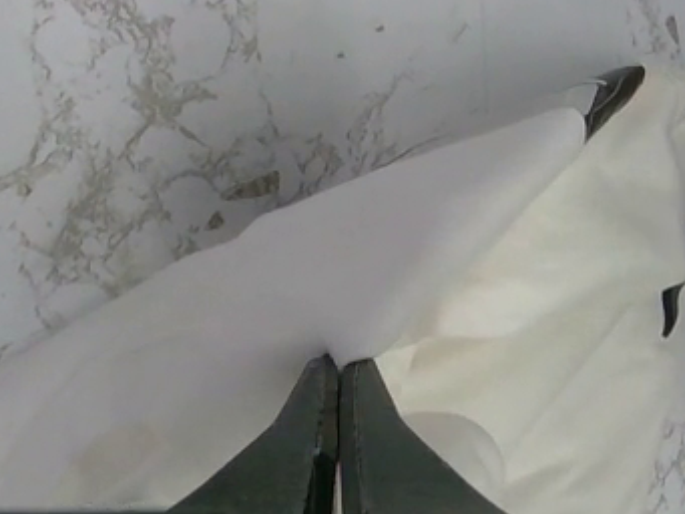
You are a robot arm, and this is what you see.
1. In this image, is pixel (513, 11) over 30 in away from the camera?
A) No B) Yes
A
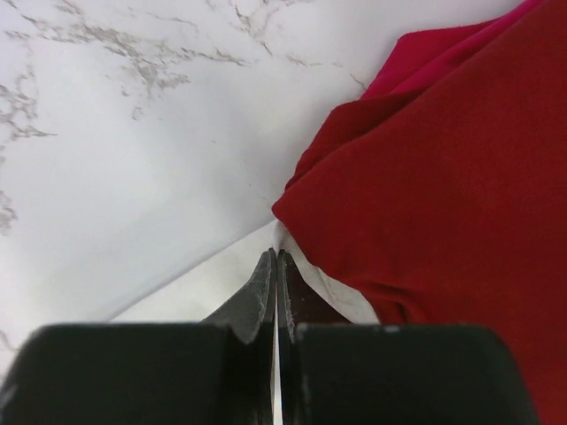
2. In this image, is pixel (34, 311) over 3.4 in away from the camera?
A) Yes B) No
A
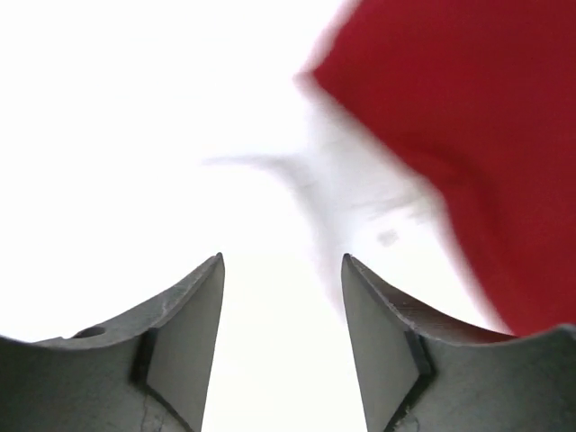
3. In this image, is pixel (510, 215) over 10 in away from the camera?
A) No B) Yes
A
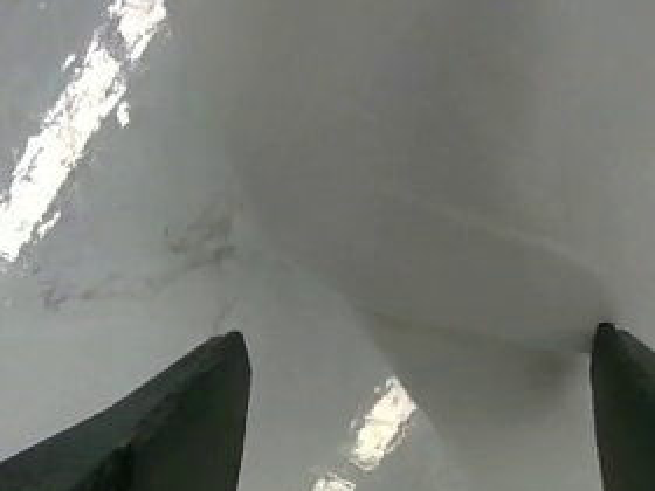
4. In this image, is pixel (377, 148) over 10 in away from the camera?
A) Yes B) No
B
